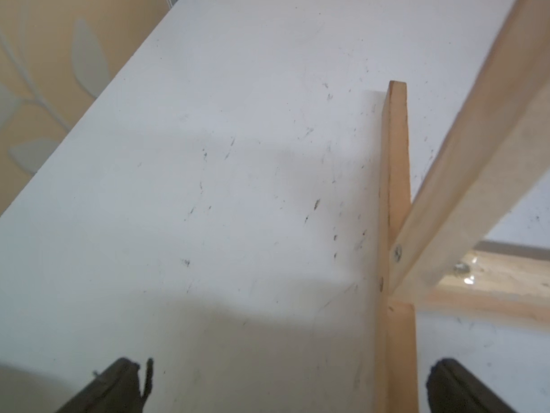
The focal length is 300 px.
> depth from camera for pixel (193,96)
0.270 m
> Of the table at (182,167) and pixel (323,240), which sits deeper in the scene?
the table at (182,167)
> Pick the farther one: pixel (371,62) or pixel (79,296).
pixel (371,62)
> Check the photo: how much farther is pixel (78,217) than pixel (255,237)?
0.028 m
> Let me know the depth of pixel (308,295).
0.157 m
